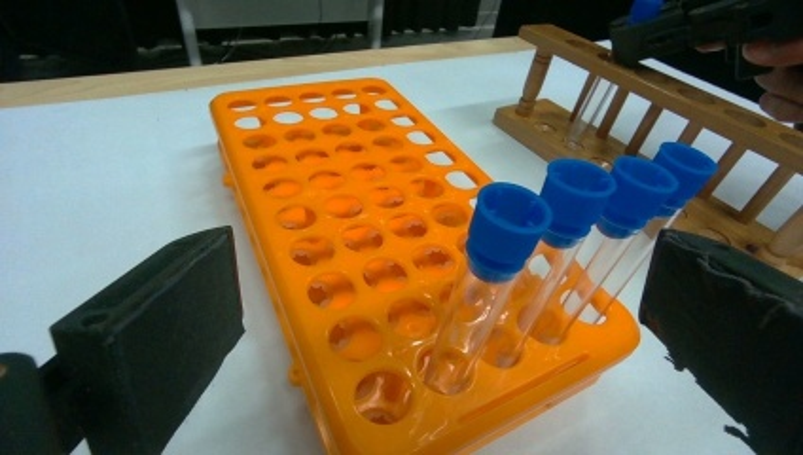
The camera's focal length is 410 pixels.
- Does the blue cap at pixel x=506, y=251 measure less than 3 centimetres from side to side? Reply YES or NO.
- YES
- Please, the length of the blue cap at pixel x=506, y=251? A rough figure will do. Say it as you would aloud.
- two centimetres
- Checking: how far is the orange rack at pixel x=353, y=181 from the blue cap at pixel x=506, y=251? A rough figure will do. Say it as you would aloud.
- thirteen centimetres
